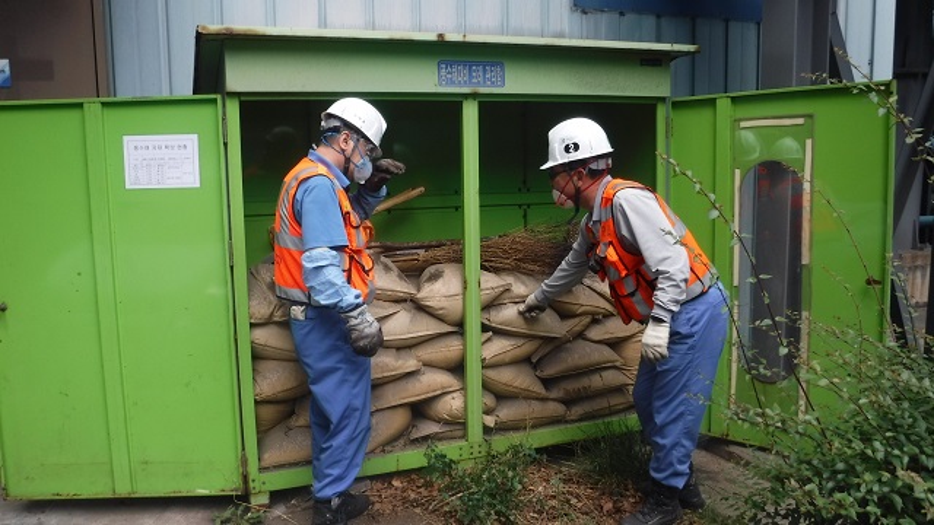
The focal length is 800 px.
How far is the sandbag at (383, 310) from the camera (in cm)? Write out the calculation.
Edges: (369, 308), (401, 308)
Real size ≈ 16.6 cm
Size in the image = 401 - 369 = 32 px
Depth = focal length · real size / size in the image = 800 · 16.6 / 32 = 415.0 cm
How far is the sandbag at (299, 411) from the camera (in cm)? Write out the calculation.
Edges: (304, 396), (303, 426)
Real size ≈ 15.6 cm
Size in the image = √((304 - 303)² + (426 - 396)²) = 30 px
Depth = focal length · real size / size in the image = 800 · 15.6 / 30 = 416.0 cm
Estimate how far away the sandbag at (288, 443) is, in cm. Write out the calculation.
Edges: (259, 445), (311, 445)
Real size ≈ 26.0 cm
Size in the image = 311 - 259 = 52 px
Depth = focal length · real size / size in the image = 800 · 26.0 / 52 = 400.0 cm
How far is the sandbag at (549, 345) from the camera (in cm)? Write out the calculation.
Edges: (530, 357), (593, 316)
Real size ≈ 42.0 cm
Size in the image = √((593 - 530)² + (357 - 316)²) = 75 px
Depth = focal length · real size / size in the image = 800 · 42.0 / 75 = 448.0 cm
